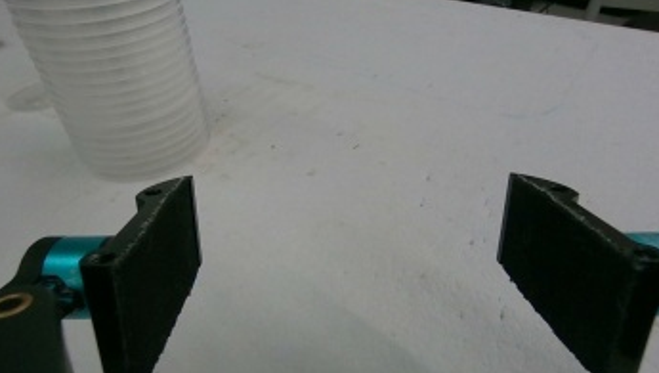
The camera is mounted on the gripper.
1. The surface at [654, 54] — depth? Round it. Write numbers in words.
Thirty-two centimetres
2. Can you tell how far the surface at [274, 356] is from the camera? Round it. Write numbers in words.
Thirteen centimetres
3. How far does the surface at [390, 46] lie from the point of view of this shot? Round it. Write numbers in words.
Thirty-three centimetres
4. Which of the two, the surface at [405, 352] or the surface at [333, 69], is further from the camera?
The surface at [333, 69]
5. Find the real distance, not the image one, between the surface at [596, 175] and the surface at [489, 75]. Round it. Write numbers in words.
Eleven centimetres
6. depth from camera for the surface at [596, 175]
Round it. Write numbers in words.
Twenty-one centimetres
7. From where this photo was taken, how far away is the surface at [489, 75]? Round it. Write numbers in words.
Twenty-nine centimetres
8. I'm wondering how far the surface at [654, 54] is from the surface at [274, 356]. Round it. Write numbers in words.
Thirty-five centimetres
